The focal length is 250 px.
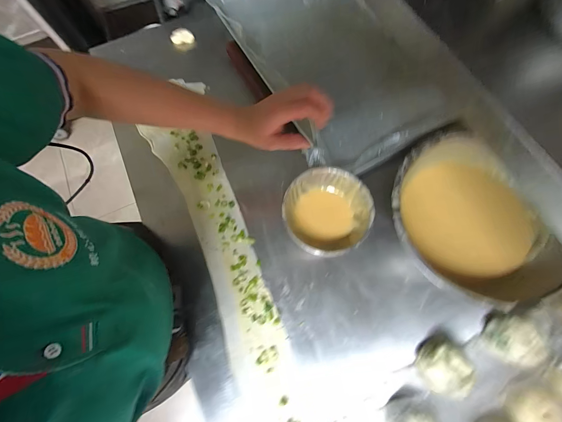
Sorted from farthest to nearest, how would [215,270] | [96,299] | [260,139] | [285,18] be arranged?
[285,18]
[215,270]
[260,139]
[96,299]

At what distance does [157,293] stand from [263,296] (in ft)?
0.696

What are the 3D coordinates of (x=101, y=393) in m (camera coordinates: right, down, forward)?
(-0.142, 0.144, 0.201)

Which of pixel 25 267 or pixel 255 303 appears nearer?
pixel 25 267

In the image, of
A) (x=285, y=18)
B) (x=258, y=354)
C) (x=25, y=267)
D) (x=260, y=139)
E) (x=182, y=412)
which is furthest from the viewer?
(x=182, y=412)

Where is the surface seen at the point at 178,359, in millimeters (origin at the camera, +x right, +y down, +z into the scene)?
(-178, 259, 443)

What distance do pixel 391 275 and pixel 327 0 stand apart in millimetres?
767

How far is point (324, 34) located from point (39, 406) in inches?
35.64

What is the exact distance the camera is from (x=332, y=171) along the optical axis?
1.658ft

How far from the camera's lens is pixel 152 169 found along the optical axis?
69.1 cm

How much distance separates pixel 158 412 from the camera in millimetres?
1319

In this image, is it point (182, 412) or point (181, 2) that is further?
point (181, 2)

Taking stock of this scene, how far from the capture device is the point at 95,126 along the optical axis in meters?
1.569

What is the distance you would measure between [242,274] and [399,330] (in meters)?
0.316

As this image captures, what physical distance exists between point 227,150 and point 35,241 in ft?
1.479

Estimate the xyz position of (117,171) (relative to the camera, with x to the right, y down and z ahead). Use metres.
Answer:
(-1.076, -0.262, 1.675)

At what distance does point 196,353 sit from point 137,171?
0.486m

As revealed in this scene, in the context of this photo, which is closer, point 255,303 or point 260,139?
point 260,139

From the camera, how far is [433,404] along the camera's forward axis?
407 millimetres

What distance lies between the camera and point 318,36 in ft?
2.447

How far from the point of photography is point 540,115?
35.7 cm

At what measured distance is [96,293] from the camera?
0.704 ft

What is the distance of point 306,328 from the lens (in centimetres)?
48.2
